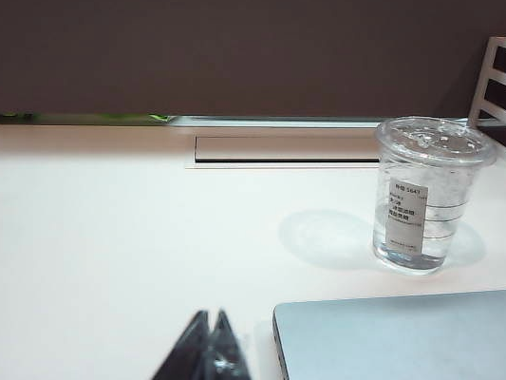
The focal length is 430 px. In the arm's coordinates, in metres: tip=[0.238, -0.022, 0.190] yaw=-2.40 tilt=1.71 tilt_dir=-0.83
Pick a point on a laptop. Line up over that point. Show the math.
Laptop: pixel (477, 334)
Where the gripper would land: below the picture
Gap right in the picture ≈ 0.168 m
Gap up in the picture ≈ 0.161 m
Picture right, in the arm's axes = (cos(yaw), sin(yaw)) = (cos(-2.40), sin(-2.40)) = (-0.737, -0.675)
Picture up, in the arm's axes = (-sin(yaw), cos(yaw)) = (0.675, -0.737)
Move = gap right × picture right + gap up × picture up = 0.168 × (-0.737, -0.675) + 0.161 × (0.675, -0.737) = (-0.015, -0.232) m
Goal = tip + move = (0.238, -0.022) + (-0.015, -0.232) = (0.223, -0.254) m
Distance to move = √((-0.015)² + (-0.232)²) = 0.232 m
Lined up to begin with (within 0.02 m)? 0.232 ≥ 0.02, so no
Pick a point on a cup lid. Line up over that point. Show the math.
Cup lid: pixel (434, 142)
Where the gripper would land: below the picture
Gap right in the picture ≈ 0.157 m
Gap up in the picture ≈ 0.259 m
Picture right, in the arm's axes = (cos(yaw), sin(yaw)) = (cos(-2.40), sin(-2.40)) = (-0.737, -0.675)
Picture up, in the arm's axes = (-sin(yaw), cos(yaw)) = (0.675, -0.737)
Move = gap right × picture right + gap up × picture up = 0.157 × (-0.737, -0.675) + 0.259 × (0.675, -0.737) = (0.059, -0.297) m
Goal = tip + move = (0.238, -0.022) + (0.059, -0.297) = (0.297, -0.319) m
Distance to move = √(0.059² + (-0.297)²) = 0.303 m
Lined up to begin with (within 0.02 m)? 0.303 ≥ 0.02, so no
